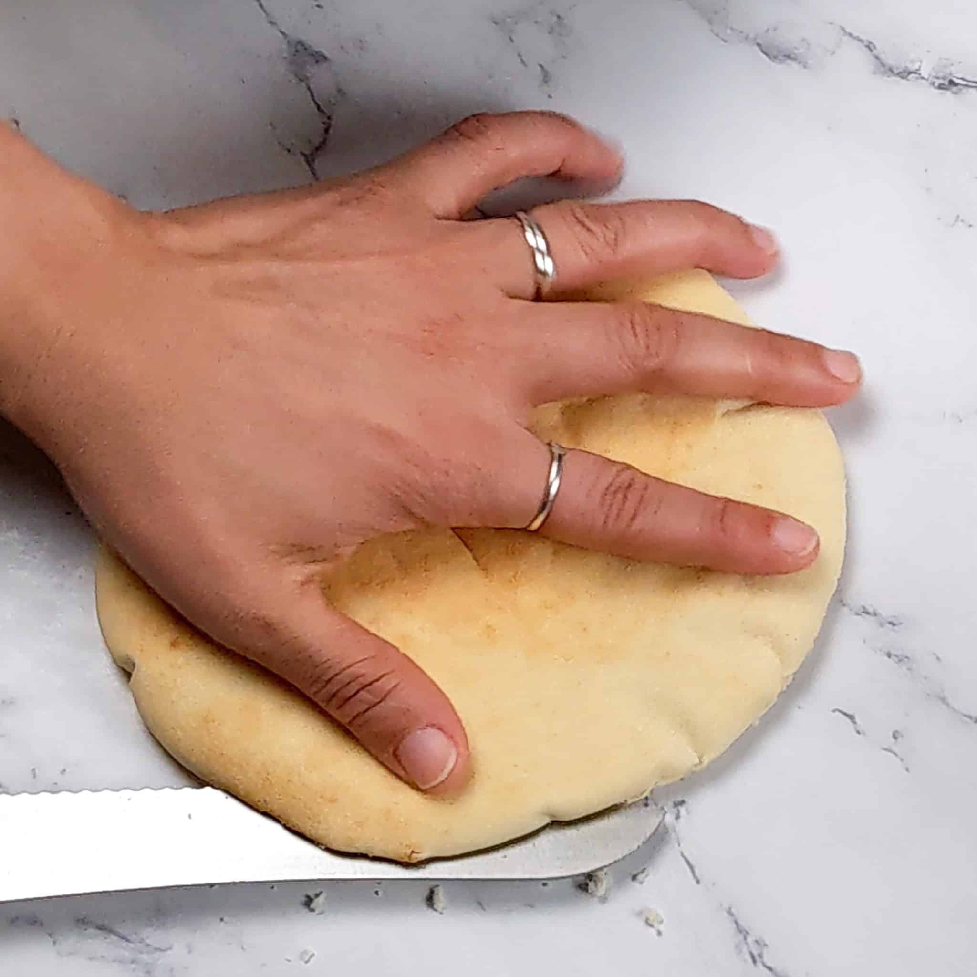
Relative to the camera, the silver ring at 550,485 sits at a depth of 0.42 m.
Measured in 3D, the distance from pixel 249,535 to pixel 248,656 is 0.03 m.
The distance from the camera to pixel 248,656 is 0.42 m.
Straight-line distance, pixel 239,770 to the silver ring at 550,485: 0.09 m.
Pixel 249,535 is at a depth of 0.41 m.
